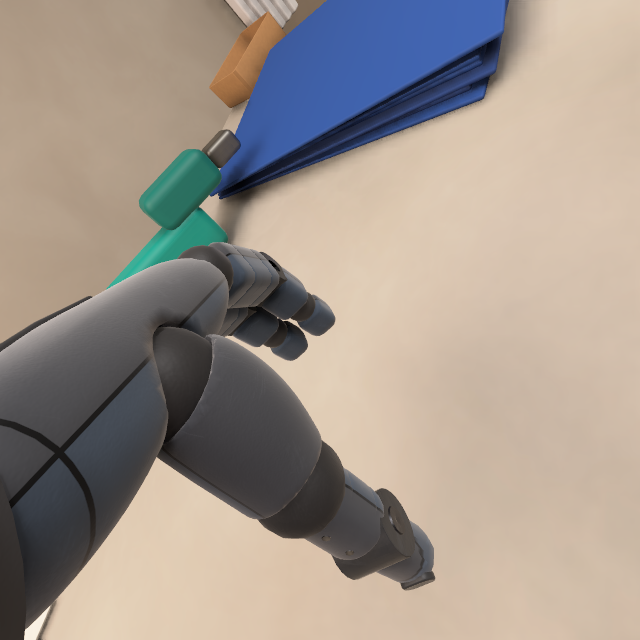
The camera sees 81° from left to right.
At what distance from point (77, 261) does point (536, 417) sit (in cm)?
118.8

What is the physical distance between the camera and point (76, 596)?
42.1 cm

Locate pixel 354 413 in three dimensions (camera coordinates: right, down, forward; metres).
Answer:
(0.026, 0.070, 0.282)

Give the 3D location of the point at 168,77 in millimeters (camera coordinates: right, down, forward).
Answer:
(-496, -794, 1226)

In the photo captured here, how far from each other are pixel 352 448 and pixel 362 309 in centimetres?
11.5

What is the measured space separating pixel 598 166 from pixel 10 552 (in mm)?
316

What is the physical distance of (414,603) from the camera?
8.02 inches

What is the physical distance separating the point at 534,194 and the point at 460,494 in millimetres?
205

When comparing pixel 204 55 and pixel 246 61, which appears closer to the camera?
pixel 246 61

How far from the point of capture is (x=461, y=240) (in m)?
0.285

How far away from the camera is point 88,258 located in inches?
42.28

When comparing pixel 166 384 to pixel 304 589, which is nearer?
pixel 166 384

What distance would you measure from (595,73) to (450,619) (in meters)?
0.365

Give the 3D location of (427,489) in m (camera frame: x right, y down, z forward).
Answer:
(0.064, 0.102, 0.224)

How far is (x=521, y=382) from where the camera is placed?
216 mm

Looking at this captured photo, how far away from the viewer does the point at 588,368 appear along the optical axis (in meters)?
0.198

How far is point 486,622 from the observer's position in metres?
0.181

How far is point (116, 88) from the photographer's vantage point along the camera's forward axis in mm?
1117

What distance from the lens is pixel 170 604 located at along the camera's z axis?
1.055 feet

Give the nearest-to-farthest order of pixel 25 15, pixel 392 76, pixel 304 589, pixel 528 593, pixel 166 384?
pixel 166 384 < pixel 528 593 < pixel 304 589 < pixel 392 76 < pixel 25 15

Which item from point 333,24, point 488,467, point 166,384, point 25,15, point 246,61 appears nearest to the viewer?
point 166,384

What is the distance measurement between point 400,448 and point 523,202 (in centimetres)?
19.1
